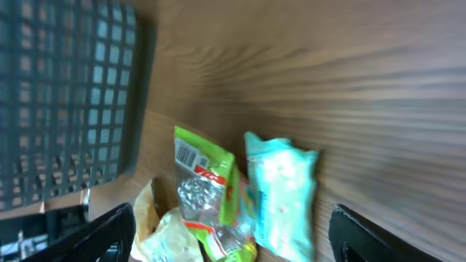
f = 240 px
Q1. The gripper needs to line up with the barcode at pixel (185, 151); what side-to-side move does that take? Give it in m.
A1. 0.050 m to the left

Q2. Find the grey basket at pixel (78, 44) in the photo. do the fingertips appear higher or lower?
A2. lower

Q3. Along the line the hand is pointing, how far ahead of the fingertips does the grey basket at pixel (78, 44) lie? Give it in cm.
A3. around 29.2 cm

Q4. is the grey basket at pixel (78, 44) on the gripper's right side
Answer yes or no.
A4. no

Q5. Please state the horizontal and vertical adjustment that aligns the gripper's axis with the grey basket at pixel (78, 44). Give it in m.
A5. 0.226 m to the left, 0.043 m up

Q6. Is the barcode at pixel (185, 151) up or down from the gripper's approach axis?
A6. down

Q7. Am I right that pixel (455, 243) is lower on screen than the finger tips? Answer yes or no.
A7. yes

